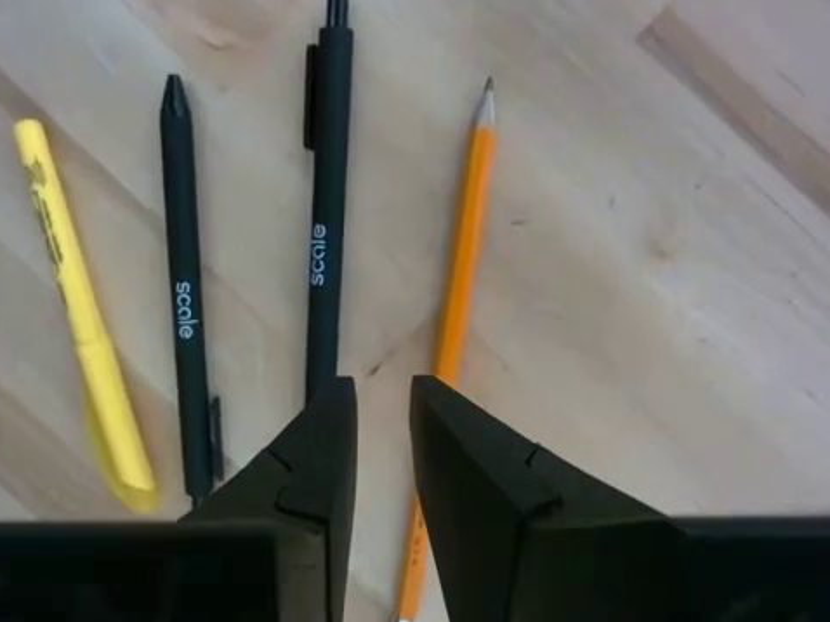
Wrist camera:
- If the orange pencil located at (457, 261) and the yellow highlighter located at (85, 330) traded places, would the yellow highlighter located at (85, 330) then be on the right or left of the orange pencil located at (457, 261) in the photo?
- right
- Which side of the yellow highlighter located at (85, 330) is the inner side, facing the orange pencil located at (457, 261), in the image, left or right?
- right
